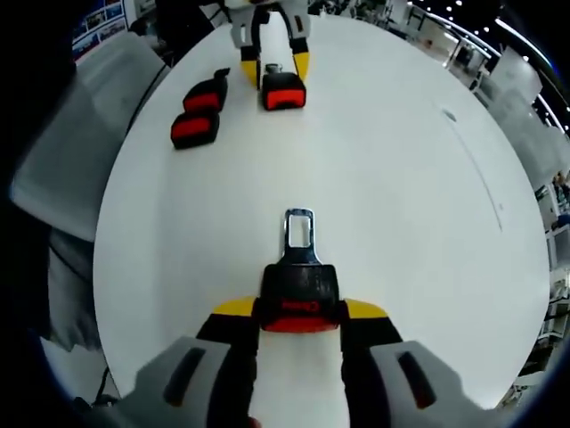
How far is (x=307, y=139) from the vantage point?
0.602ft

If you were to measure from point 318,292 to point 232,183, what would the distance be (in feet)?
0.381

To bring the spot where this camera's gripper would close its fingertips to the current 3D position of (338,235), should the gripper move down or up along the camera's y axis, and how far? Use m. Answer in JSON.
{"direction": "up", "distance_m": 0.047}

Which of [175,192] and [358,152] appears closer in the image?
[175,192]

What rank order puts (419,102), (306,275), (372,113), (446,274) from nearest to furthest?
(306,275)
(446,274)
(372,113)
(419,102)

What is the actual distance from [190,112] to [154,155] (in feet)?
0.228

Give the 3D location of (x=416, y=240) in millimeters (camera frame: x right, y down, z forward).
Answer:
(118, 21, 147)

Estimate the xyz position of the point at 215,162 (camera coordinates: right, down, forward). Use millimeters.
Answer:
(-73, -54, 169)

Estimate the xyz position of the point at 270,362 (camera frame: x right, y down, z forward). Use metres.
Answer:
(-0.015, 0.107, 0.109)

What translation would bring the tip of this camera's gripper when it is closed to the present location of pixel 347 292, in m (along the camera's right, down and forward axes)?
(0.039, -0.005, 0.005)

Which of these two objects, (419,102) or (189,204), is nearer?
(189,204)

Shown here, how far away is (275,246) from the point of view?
0.466 ft

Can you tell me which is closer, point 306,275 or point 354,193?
point 306,275

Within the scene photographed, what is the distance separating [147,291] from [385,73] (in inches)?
20.85

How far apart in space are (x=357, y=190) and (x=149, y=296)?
0.211m

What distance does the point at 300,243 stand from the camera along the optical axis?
0.468 feet

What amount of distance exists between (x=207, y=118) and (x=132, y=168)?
0.122 m

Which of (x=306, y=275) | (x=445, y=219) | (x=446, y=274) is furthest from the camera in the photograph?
(x=445, y=219)

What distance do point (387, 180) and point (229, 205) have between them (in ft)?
0.501

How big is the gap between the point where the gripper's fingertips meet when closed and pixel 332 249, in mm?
50

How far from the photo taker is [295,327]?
9.9 cm

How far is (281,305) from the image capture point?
0.334ft

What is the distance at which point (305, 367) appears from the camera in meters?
0.108

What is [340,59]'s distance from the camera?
289 millimetres

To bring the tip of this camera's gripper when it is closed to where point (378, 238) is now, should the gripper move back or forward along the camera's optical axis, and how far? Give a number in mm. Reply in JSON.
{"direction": "forward", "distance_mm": 22}

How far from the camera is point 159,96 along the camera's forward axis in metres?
0.228

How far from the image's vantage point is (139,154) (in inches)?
6.89
